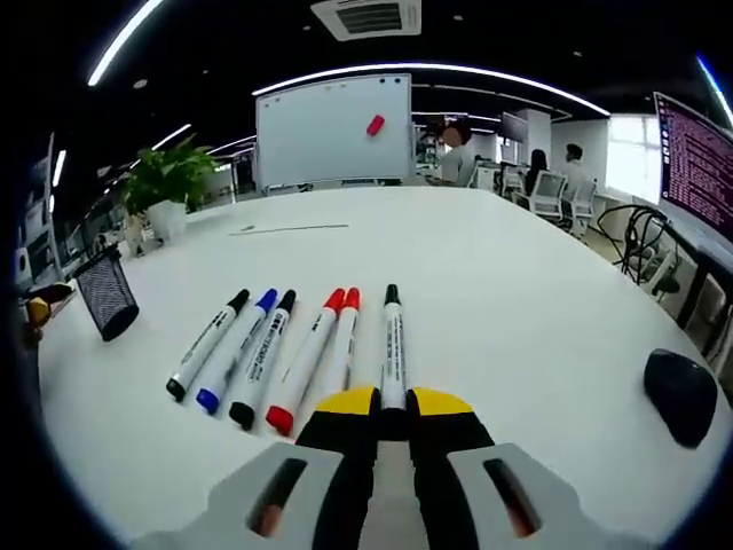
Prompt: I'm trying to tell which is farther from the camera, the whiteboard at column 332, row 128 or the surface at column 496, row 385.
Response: whiteboard at column 332, row 128

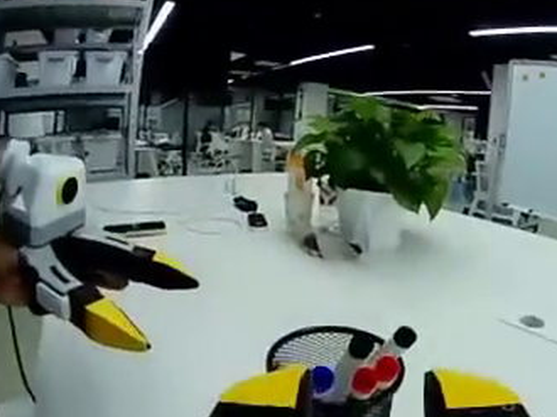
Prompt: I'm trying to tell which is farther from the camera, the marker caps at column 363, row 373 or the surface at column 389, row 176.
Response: surface at column 389, row 176

